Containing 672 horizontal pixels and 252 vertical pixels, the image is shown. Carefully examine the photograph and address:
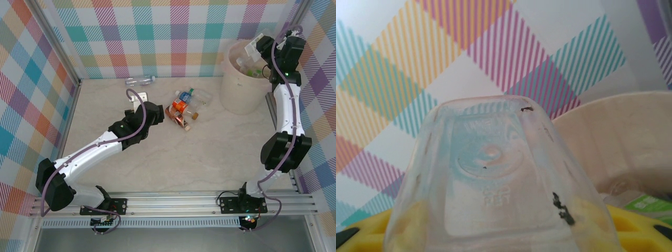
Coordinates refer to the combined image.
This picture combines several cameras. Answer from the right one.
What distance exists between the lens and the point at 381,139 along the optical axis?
364mm

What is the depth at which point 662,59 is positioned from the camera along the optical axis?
315mm

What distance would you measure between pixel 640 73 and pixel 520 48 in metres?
0.20

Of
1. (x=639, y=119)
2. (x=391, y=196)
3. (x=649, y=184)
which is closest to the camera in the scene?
(x=639, y=119)

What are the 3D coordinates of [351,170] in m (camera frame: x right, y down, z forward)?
(-0.295, 0.087, 0.401)

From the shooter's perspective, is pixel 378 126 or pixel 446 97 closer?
pixel 446 97

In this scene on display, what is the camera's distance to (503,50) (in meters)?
0.29

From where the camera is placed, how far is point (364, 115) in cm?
33.3

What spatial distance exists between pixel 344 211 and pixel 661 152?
0.62 meters

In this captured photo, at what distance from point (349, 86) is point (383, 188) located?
0.775ft

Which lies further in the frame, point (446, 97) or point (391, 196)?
point (391, 196)

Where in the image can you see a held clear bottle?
(493, 194)

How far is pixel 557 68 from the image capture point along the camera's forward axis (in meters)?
0.31

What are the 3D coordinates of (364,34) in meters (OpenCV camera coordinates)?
(-0.179, -0.119, 0.265)

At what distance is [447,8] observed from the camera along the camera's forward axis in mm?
256

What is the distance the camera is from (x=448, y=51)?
0.28 m

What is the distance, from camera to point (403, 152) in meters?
0.39

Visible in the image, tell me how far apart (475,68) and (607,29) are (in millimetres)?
193
